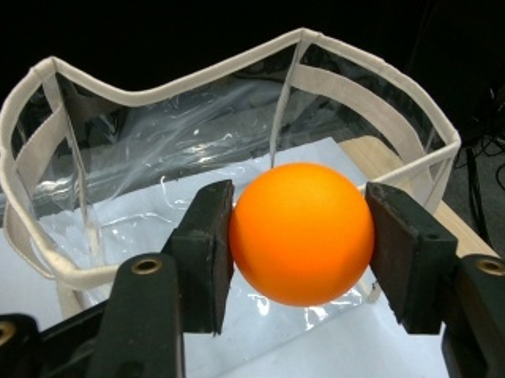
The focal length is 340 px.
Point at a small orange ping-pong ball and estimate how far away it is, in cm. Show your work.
Location: (300, 221)
Edges: (251, 285), (351, 185)
Span in pixels = √((351 - 251)² + (285 - 185)²) = 141 px
Physical span ≈ 3.8 cm
Distance = focal length × physical span / span in pixels = 340 × 3.8 / 141 = 9.2 cm
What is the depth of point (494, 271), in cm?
6.7
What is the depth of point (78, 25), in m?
0.812
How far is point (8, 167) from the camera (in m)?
0.166
